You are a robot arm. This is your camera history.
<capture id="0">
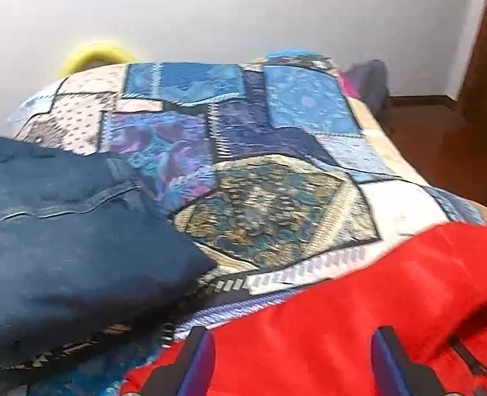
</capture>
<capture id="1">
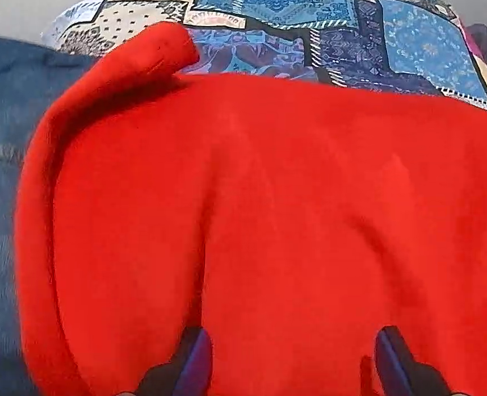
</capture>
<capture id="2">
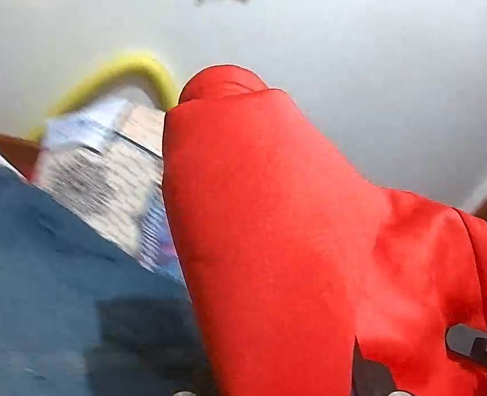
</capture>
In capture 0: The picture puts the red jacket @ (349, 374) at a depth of 22 cm.
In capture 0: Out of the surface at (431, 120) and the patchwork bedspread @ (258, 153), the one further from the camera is the surface at (431, 120).
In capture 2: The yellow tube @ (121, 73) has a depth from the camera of 115 cm.
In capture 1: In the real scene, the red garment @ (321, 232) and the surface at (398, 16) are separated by 53 cm, point to point.
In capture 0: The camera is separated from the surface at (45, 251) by 26 cm.
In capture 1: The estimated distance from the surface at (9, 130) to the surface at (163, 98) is 10 cm.
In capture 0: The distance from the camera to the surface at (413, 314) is 24 cm.
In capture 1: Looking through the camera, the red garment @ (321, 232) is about 14 cm away.
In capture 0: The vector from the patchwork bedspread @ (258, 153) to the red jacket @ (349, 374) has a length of 32 cm.
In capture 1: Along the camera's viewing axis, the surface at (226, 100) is 18 cm out.
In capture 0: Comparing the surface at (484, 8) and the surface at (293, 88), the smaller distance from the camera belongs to the surface at (293, 88).
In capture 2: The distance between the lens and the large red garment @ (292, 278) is 9 cm.
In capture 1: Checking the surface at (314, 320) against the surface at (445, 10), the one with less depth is the surface at (314, 320).
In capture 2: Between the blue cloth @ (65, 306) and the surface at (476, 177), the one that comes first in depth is the blue cloth @ (65, 306).
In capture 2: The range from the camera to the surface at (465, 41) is 127 cm.
